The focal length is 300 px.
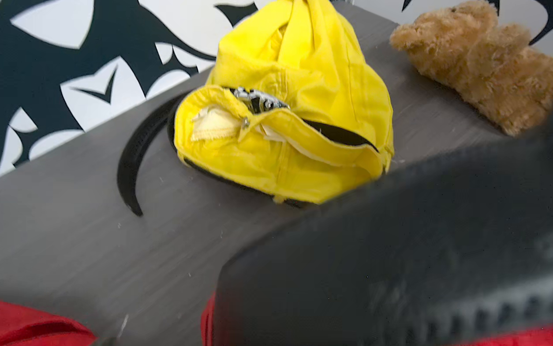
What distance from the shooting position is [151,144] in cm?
45.8

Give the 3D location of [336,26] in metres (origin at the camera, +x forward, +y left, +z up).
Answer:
(0.474, -0.089, 0.209)

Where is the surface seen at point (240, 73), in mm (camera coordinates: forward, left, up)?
(422, 53, 130)

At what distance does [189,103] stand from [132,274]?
226 millimetres

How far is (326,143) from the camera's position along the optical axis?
14.02 inches

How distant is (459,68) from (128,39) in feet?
1.704

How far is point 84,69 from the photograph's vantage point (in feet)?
1.523

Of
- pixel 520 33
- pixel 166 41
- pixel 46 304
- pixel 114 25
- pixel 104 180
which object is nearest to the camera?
pixel 46 304

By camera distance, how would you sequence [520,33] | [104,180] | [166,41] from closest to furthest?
1. [520,33]
2. [104,180]
3. [166,41]

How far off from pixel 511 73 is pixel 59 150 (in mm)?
658

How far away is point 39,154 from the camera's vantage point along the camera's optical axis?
477 millimetres

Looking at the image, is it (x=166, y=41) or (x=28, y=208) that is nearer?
(x=28, y=208)

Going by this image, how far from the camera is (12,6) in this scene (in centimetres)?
37.3

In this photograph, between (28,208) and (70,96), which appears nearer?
(28,208)

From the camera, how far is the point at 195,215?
0.376 m

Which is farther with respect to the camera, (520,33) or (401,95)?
(401,95)

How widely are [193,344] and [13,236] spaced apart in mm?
288

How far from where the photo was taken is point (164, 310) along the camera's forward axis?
0.302m

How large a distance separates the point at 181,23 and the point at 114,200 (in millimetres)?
327

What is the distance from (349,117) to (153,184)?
0.299 meters

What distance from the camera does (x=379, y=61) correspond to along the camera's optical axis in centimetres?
57.0

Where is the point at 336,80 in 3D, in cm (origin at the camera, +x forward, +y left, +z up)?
(44.2, -8.4, 12.4)

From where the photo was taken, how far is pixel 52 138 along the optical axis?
1.571 feet
